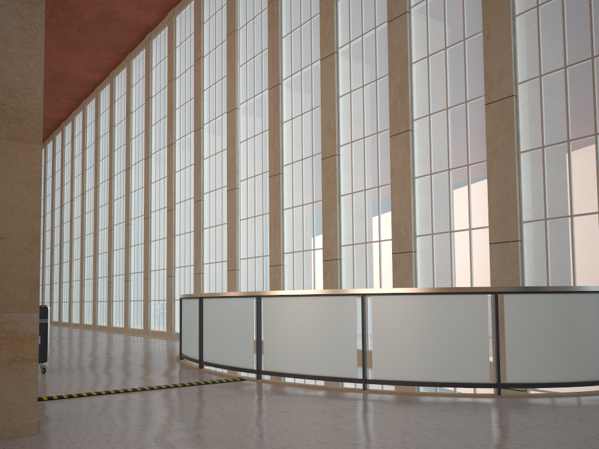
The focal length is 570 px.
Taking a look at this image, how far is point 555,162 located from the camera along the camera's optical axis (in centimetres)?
1308

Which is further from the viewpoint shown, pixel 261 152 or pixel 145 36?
pixel 145 36

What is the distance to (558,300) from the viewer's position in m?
9.30

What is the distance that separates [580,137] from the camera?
1264 cm

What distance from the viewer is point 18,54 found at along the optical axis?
706cm

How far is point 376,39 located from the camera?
18.2m

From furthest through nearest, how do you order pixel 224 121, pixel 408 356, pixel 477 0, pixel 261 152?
pixel 224 121
pixel 261 152
pixel 477 0
pixel 408 356

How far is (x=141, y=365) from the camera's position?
14.0 meters

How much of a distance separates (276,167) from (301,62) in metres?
3.95

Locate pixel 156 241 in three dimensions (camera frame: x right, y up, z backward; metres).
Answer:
(-8.00, -0.98, -31.71)

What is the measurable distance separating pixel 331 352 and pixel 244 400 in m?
1.97

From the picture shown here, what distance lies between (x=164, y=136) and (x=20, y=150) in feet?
83.3

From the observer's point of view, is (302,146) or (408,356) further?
(302,146)

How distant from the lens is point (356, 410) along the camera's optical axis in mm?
7962

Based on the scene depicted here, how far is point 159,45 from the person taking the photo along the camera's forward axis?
33073mm

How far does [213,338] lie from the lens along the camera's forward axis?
12474mm

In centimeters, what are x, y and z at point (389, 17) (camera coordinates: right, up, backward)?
(269, 621, -1767)

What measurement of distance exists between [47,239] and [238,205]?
117 ft

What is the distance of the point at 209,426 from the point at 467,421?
130 inches

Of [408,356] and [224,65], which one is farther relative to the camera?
[224,65]

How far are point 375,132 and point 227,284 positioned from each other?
33.4 feet

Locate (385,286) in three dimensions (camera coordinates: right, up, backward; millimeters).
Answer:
(2601, -1859, -17062)

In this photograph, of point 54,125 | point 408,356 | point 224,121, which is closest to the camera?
point 408,356
